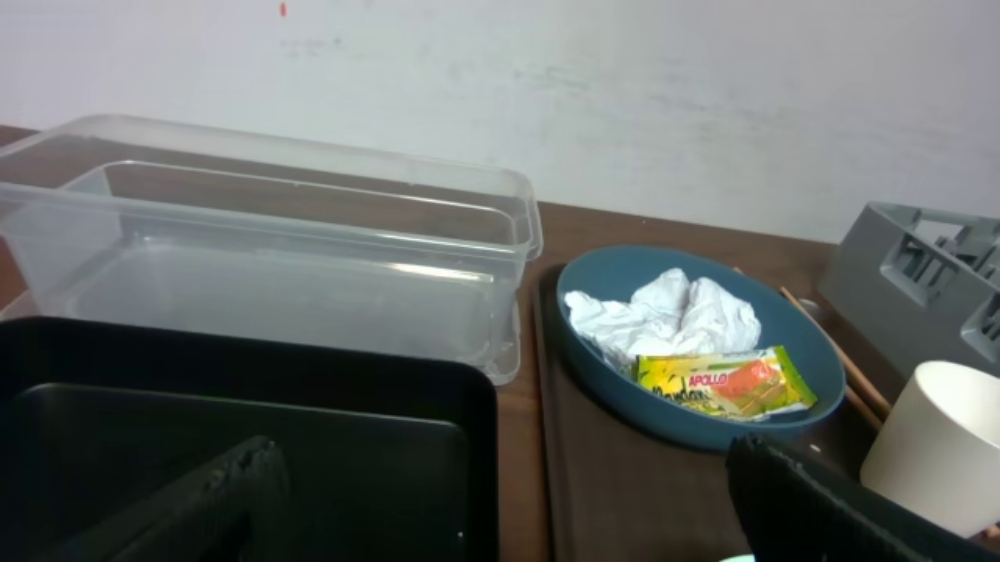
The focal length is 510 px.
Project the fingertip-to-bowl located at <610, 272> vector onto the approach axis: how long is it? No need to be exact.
Approximately 323 mm.
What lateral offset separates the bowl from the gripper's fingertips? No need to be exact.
90 mm right.
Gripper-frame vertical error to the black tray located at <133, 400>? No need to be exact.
113 mm down.
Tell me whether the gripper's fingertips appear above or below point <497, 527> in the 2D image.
Above.
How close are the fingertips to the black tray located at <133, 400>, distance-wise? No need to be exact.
Approximately 283 mm.
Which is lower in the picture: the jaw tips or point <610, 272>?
The jaw tips.
